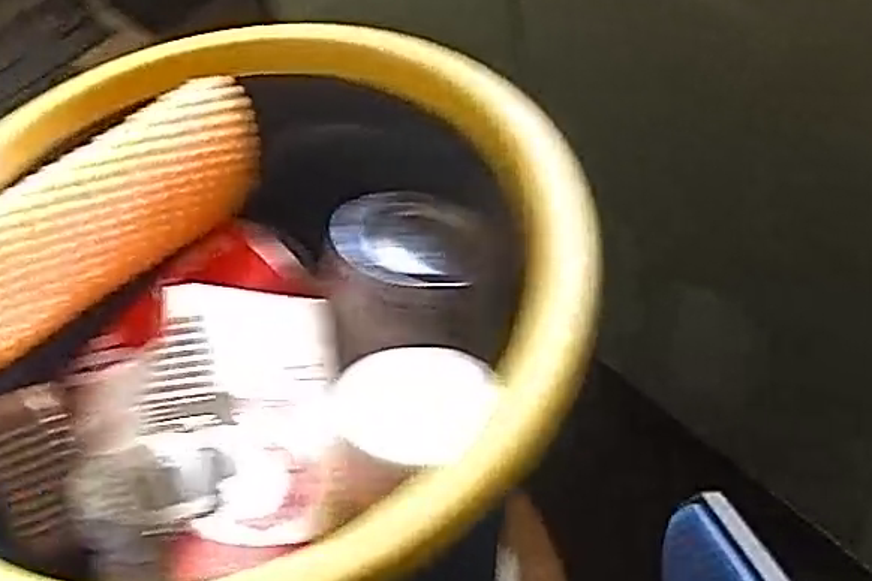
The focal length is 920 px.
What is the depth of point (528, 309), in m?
0.234
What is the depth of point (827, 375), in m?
0.600
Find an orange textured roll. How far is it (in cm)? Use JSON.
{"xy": [41, 252], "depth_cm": 28.9}
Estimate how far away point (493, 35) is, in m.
0.729
